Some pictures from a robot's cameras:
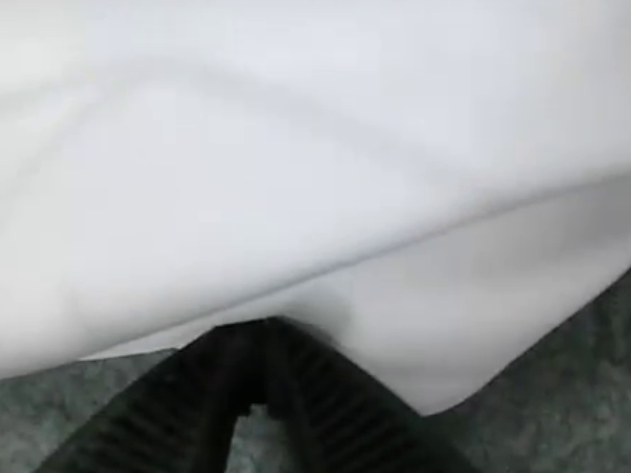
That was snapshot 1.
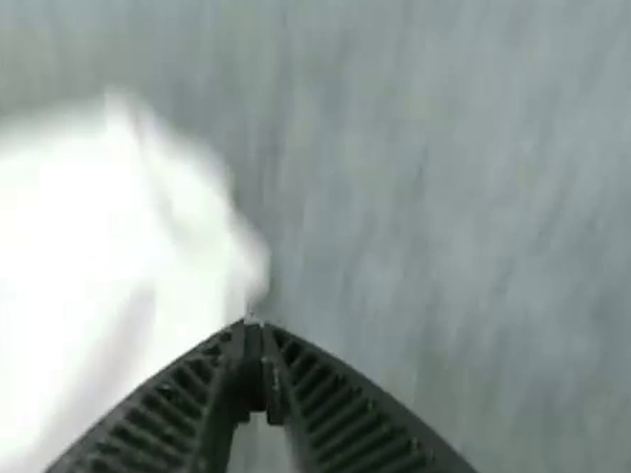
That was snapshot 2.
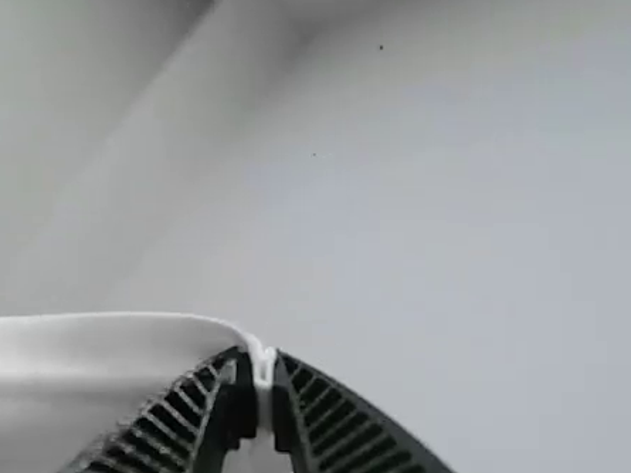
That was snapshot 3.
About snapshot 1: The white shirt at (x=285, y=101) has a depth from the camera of 116 mm.
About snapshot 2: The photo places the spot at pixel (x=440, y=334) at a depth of 205 mm.
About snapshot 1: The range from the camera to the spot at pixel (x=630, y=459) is 136 mm.
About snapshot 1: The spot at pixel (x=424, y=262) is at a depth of 123 mm.
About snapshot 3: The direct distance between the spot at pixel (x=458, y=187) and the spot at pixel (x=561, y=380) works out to 245 mm.
